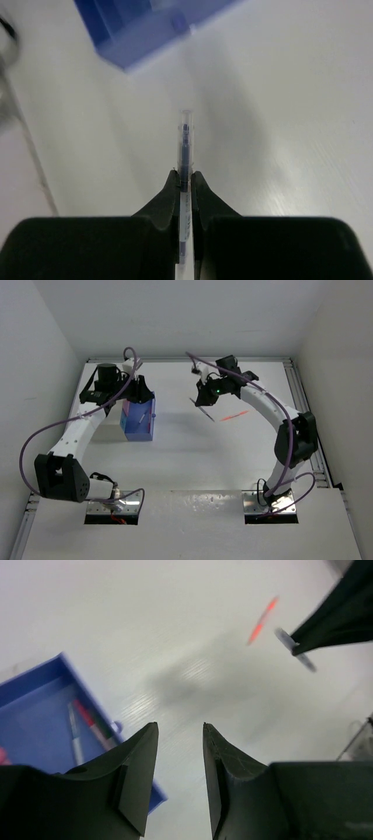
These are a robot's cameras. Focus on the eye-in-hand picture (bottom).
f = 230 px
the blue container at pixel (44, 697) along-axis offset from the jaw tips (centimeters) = 13.0
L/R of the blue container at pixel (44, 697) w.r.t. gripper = left
